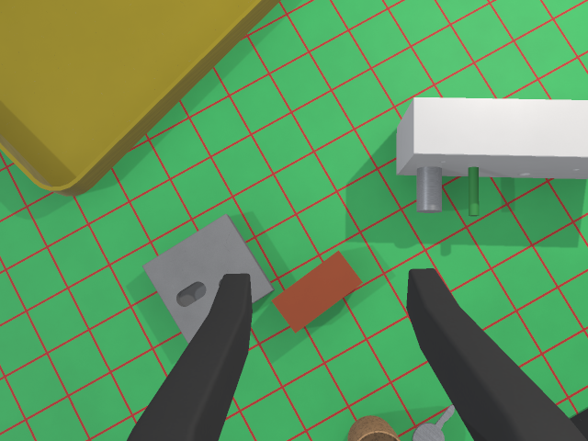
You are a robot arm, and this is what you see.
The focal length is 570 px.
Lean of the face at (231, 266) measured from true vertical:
90°
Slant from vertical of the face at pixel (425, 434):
90°
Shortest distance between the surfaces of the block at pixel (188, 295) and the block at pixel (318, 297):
6 millimetres
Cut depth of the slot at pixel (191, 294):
14 millimetres
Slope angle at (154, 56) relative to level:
0°
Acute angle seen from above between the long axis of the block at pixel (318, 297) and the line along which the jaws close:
35°
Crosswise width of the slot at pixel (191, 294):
14 millimetres
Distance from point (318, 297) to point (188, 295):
110 millimetres
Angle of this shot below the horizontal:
84°
